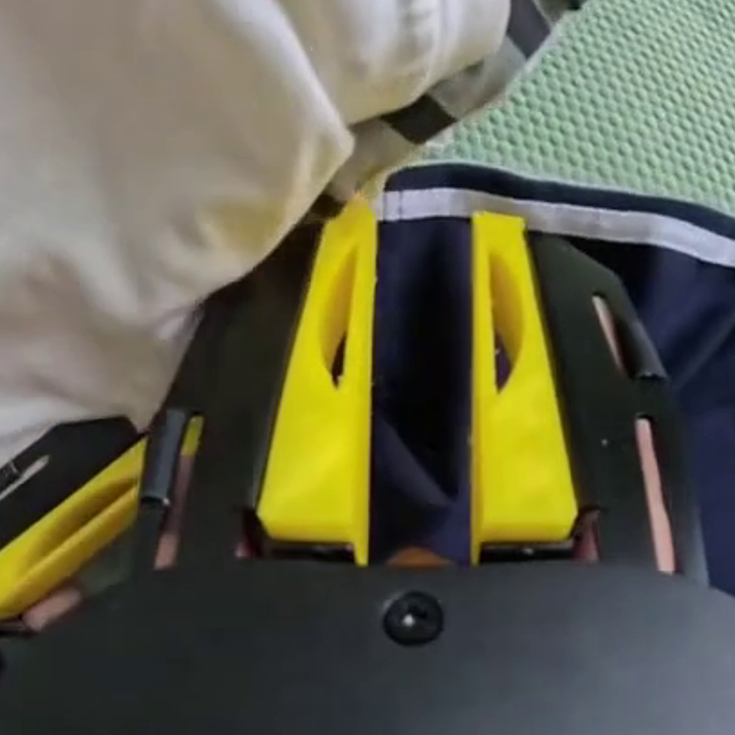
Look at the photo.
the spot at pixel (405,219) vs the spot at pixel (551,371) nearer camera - The spot at pixel (551,371).
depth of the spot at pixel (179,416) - 3.2 inches.
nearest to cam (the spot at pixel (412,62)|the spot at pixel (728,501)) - The spot at pixel (412,62).
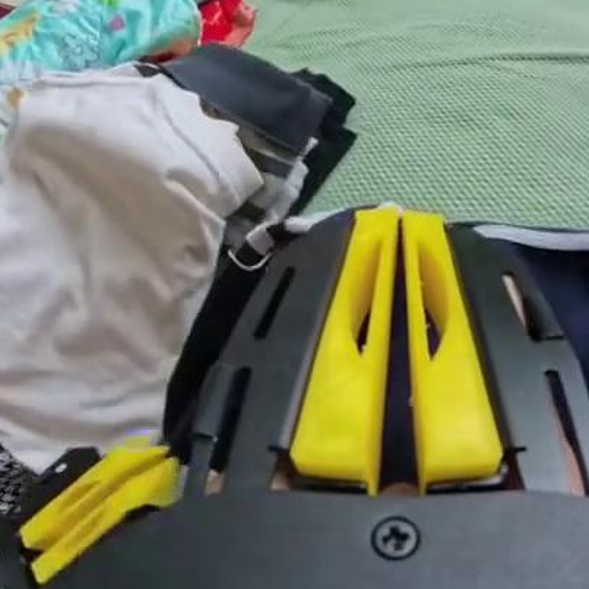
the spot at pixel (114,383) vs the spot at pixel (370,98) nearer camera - The spot at pixel (114,383).
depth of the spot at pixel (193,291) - 10.3 inches.
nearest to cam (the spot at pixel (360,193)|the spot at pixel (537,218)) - The spot at pixel (537,218).
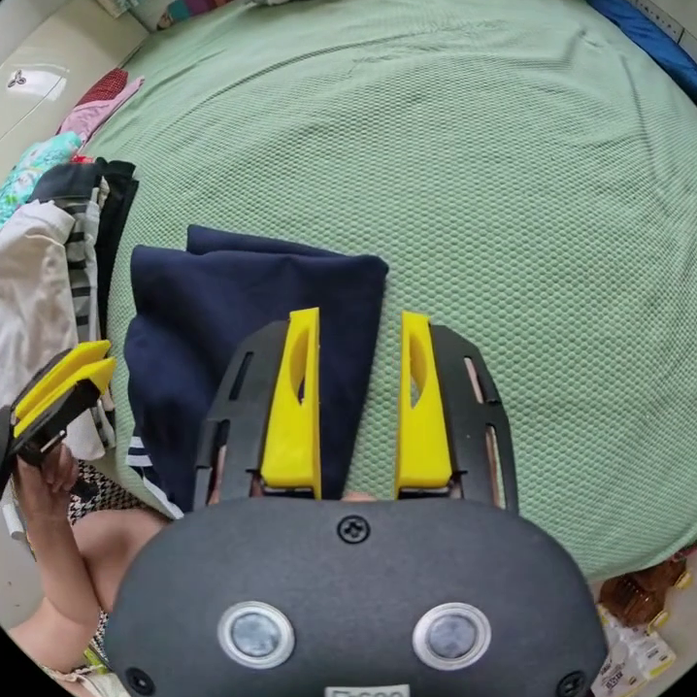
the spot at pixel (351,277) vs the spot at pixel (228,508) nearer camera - The spot at pixel (228,508).
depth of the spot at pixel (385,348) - 8.1 inches.
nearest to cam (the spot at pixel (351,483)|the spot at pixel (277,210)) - The spot at pixel (351,483).
